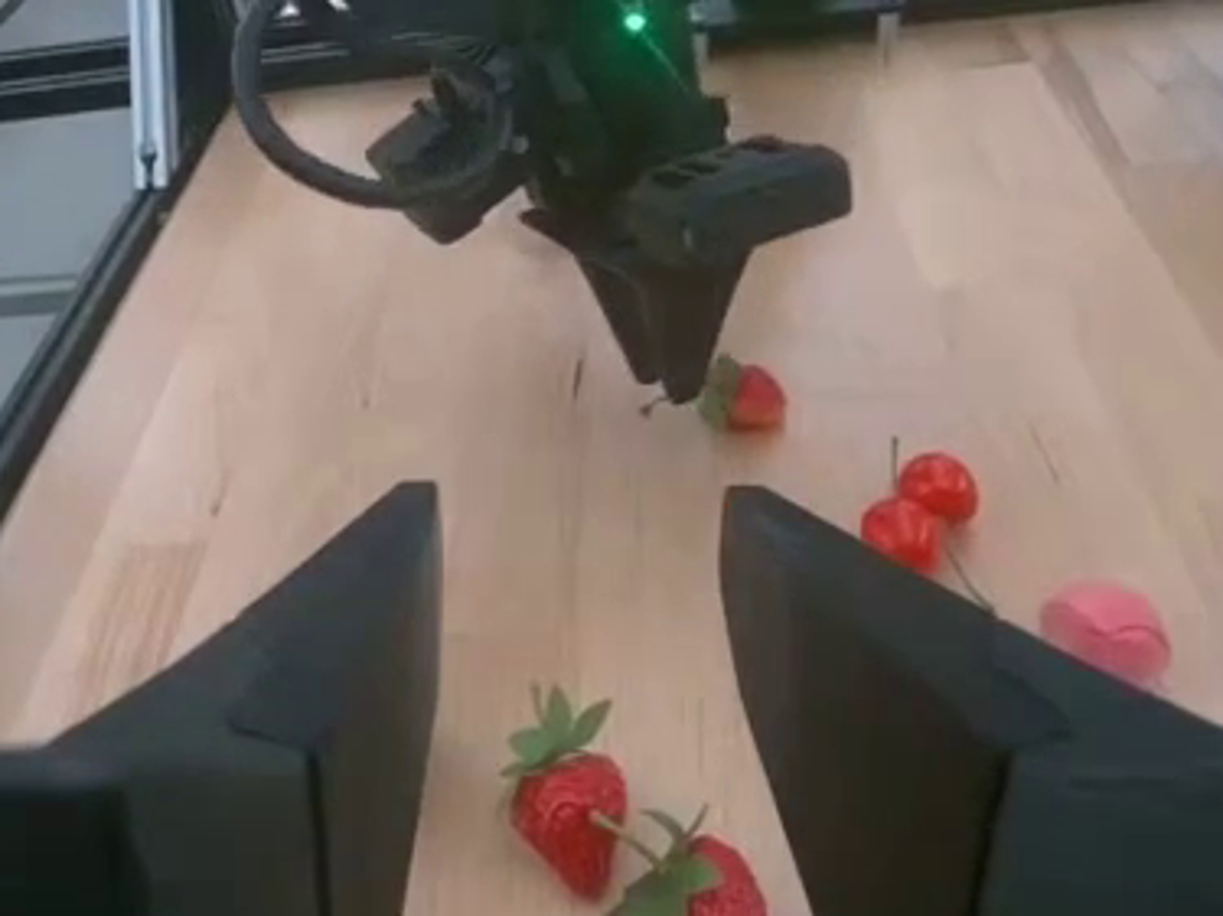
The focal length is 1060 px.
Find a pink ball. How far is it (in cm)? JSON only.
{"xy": [1100, 620], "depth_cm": 29.7}
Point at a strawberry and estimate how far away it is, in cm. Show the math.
Location: (565, 797)
Edge pixels: (551, 693), (582, 893)
Apparent size = √((582 − 551)² + (893 − 693)²) = 202 px
Real size ≈ 5.3 cm
Depth = focal length × real size / apparent size = 1060 × 5.3 / 202 = 27.8 cm
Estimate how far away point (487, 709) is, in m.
0.335
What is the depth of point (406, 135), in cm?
34.3
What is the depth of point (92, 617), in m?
0.389
